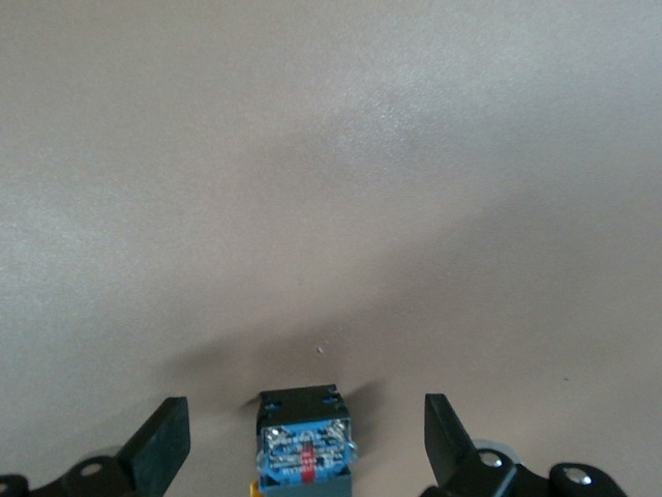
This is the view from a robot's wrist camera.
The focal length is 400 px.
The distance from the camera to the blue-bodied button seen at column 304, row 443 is 15 cm.
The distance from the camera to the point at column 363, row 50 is 16 cm.
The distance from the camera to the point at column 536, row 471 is 20 cm.
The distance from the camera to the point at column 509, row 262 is 18 cm.
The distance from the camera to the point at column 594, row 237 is 19 cm.
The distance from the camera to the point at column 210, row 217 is 16 cm.
